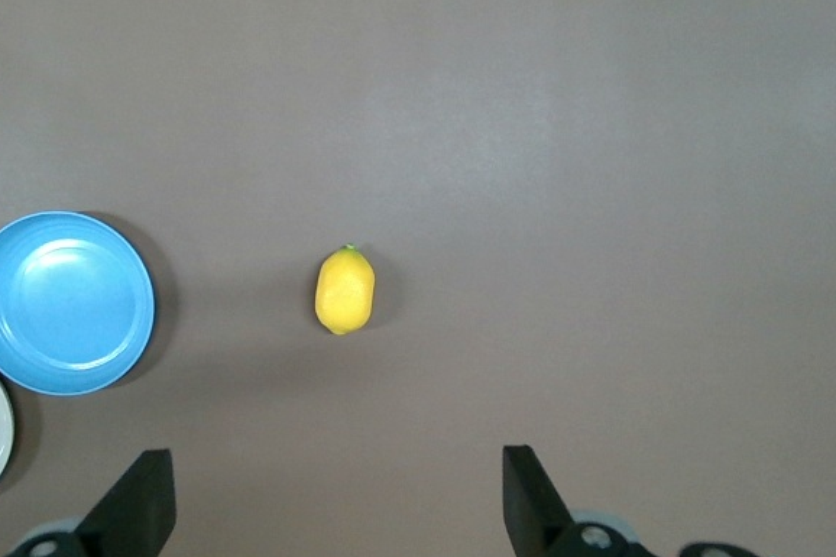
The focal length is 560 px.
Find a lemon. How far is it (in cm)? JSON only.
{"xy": [346, 277], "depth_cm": 54.6}
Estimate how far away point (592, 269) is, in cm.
60.6
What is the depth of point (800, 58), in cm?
58.7
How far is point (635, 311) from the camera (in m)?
0.609
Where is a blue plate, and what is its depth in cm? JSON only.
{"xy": [60, 285], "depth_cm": 59.6}
